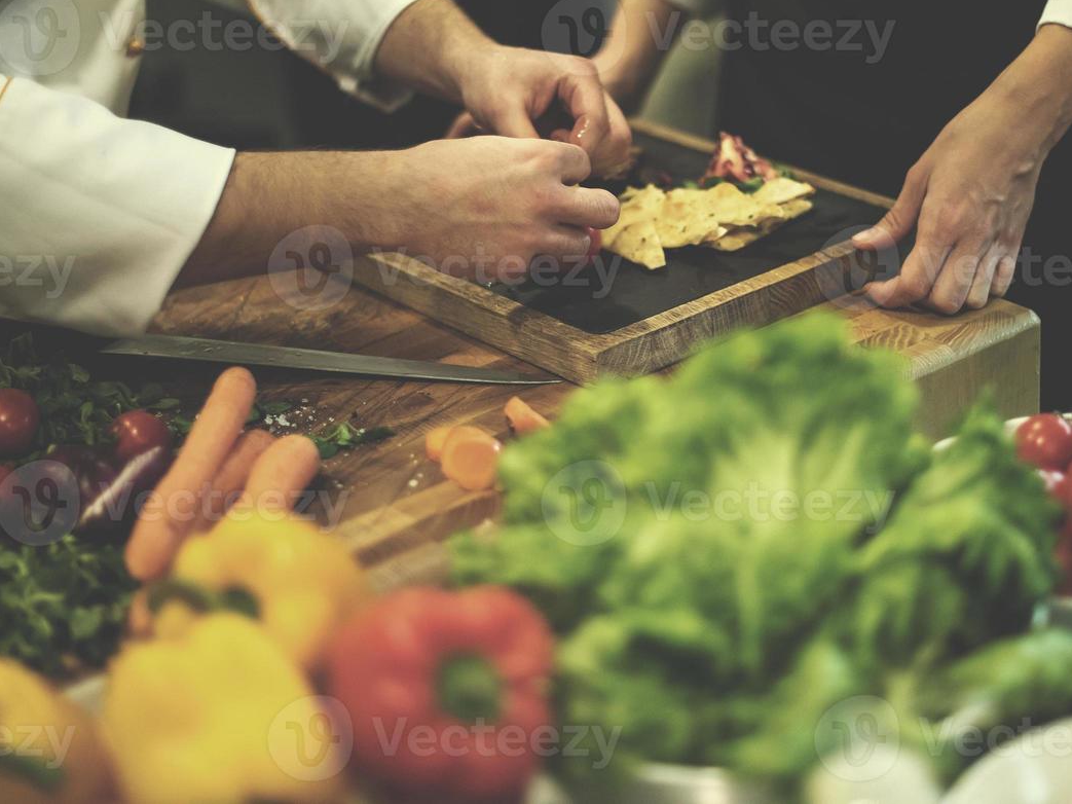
The camera sees the carrot stick at (189, 476) at a depth of 1.069 metres.
The camera sees the leafy greens at (778, 558) at a depth of 0.828 metres.
The camera sees the yellow bell pepper at (265, 582) at a depth of 0.868 metres.
The camera sees the kitchen knife at (313, 359) at a depth of 1.268 metres.
